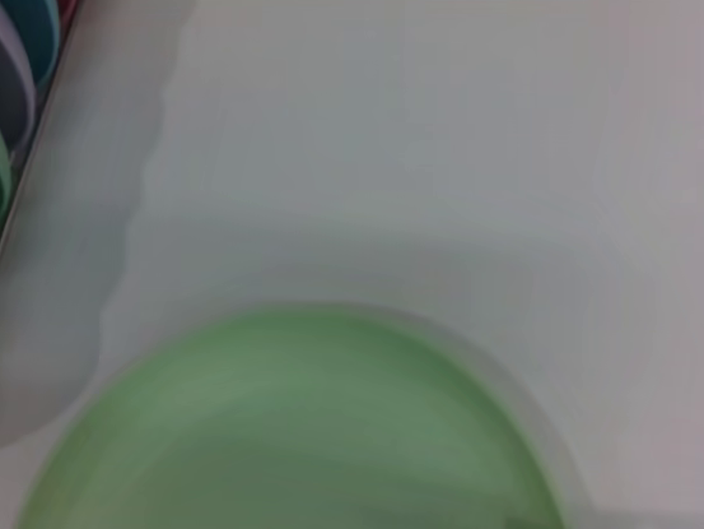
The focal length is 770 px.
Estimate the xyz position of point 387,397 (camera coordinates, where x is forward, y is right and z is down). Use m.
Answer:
(0.270, 0.012, 0.046)

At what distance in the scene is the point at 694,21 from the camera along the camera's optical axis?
0.991ft

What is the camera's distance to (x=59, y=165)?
0.36 metres

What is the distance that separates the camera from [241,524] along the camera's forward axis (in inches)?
10.54

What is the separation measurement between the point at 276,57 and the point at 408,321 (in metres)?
0.15

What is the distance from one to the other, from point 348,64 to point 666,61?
5.12 inches

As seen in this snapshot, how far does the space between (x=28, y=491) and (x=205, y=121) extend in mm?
169

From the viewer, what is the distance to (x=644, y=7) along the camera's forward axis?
311mm

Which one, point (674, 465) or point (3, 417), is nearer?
point (674, 465)

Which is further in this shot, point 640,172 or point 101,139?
point 101,139

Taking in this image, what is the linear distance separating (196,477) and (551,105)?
0.20m

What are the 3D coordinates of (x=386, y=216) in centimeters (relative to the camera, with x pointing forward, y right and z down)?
(30.5, 1.4, -1.9)

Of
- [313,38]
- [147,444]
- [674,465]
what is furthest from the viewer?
[313,38]

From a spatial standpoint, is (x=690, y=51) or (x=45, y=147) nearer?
(x=690, y=51)

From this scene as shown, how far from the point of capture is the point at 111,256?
33.4cm

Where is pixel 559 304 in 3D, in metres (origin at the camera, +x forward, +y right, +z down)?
(0.272, 0.073, 0.014)

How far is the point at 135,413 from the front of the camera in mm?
292

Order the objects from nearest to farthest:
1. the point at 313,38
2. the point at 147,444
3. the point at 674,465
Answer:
the point at 674,465, the point at 147,444, the point at 313,38

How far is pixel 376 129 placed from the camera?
32.3 centimetres

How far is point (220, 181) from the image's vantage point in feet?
1.10

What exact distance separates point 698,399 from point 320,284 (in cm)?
13.8

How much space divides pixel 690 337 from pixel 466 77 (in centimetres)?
13.6

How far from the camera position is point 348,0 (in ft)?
1.16
